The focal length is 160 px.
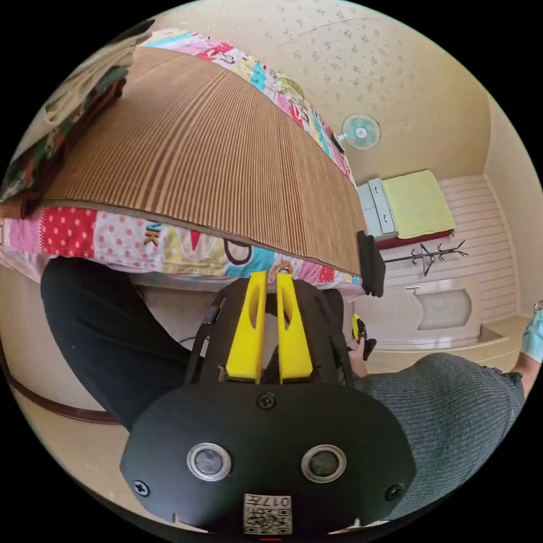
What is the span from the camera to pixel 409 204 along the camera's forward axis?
1.495 meters

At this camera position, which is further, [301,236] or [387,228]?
[387,228]

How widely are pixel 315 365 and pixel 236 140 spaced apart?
1.623ft

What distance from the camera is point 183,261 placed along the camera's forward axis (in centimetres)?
24.9

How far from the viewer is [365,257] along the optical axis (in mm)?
850

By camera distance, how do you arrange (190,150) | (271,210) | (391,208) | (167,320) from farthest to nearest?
(391,208)
(167,320)
(271,210)
(190,150)

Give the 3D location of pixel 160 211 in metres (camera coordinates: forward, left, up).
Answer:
(0.201, 0.179, 0.103)

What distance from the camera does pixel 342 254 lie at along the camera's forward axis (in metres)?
0.683

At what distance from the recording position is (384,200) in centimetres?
165.1

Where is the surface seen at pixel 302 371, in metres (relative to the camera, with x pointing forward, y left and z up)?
(0.061, -0.012, -0.041)

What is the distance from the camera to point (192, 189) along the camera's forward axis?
0.792 feet

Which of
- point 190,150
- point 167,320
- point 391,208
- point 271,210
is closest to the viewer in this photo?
point 190,150

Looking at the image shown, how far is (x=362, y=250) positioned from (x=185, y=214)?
0.919m

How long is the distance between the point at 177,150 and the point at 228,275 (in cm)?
28.2

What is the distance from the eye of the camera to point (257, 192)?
353 mm

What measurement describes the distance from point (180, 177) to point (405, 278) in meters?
2.572

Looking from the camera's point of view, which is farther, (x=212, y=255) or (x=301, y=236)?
(x=301, y=236)

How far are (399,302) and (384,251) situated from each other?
783mm

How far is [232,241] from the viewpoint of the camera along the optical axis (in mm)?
297

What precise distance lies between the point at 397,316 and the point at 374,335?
18.15 inches

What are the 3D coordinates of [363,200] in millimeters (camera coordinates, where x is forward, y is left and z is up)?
(1867, -1246, 1071)

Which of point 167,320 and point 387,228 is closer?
point 167,320

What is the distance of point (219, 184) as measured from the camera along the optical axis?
28.4 centimetres
